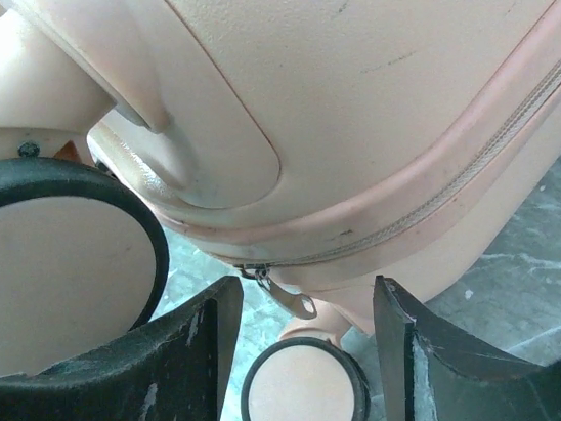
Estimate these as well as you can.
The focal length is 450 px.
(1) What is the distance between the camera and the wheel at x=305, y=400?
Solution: approximately 7.4 inches
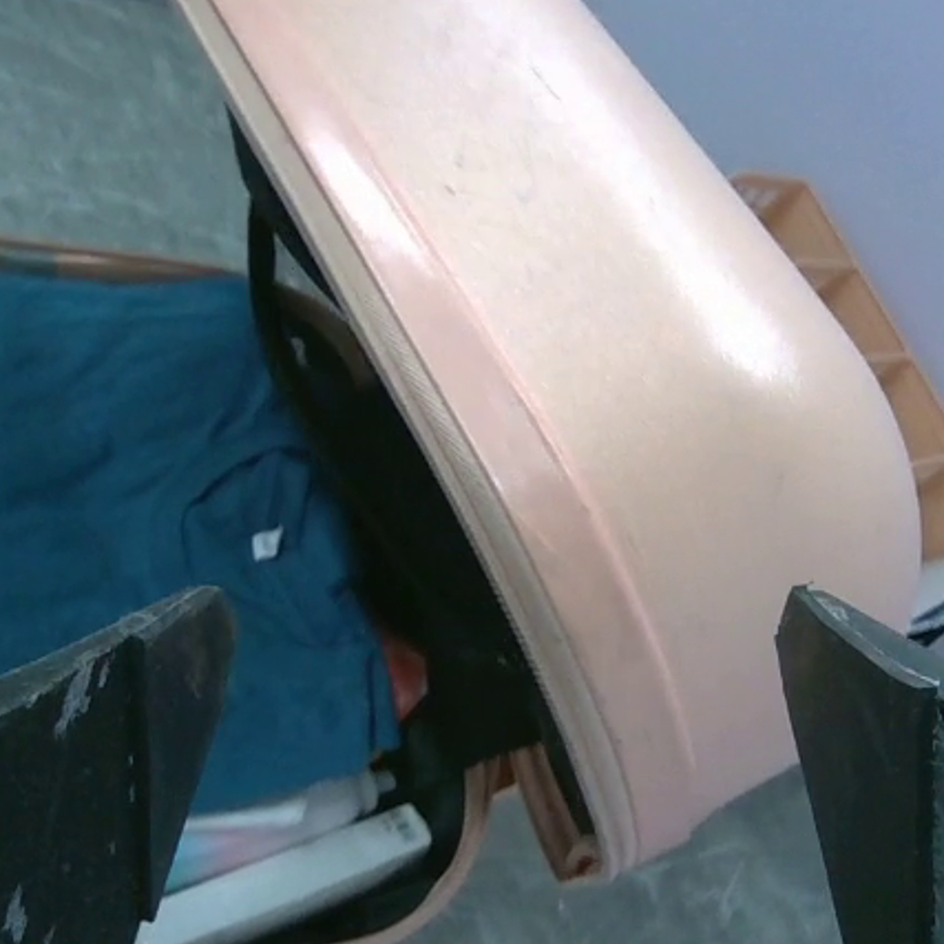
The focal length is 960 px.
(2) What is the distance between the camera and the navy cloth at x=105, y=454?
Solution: approximately 20.3 inches
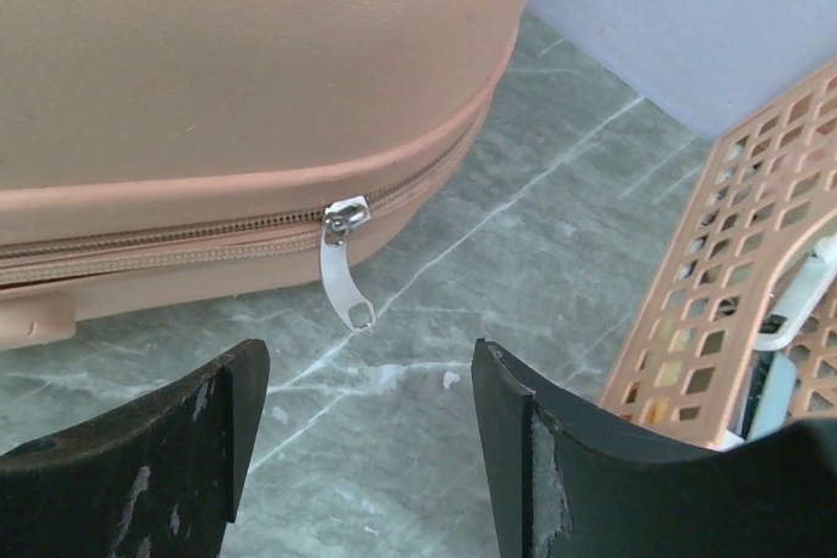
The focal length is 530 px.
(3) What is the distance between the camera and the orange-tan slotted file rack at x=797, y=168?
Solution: approximately 10.3 inches
